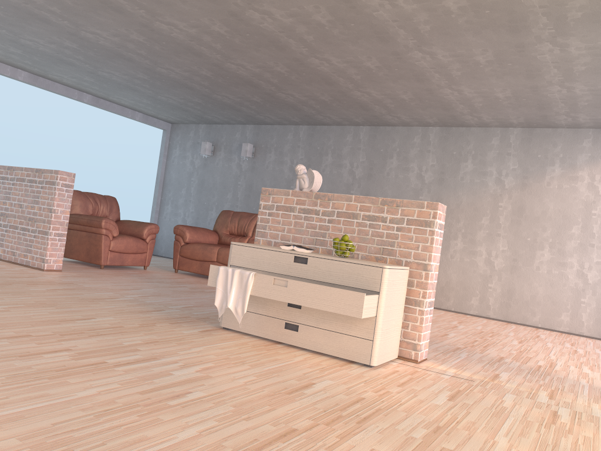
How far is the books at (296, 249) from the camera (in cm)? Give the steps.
Endpoints: (279, 245), (313, 251)
True size ≈ 23.5 cm
Apparent size = √((313 − 279)² + (251 − 245)²) = 35 px
Focal length ≈ 520 px
Depth = focal length × true size ÷ apparent size = 520 × 23.5 ÷ 35 = 349.1 cm
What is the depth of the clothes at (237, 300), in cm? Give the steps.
Endpoints: (253, 271), (240, 327)
True size ≈ 36.5 cm
Apparent size = √((253 − 240)² + (327 − 271)²) = 57 px
Depth = focal length × true size ÷ apparent size = 520 × 36.5 ÷ 57 = 333.0 cm
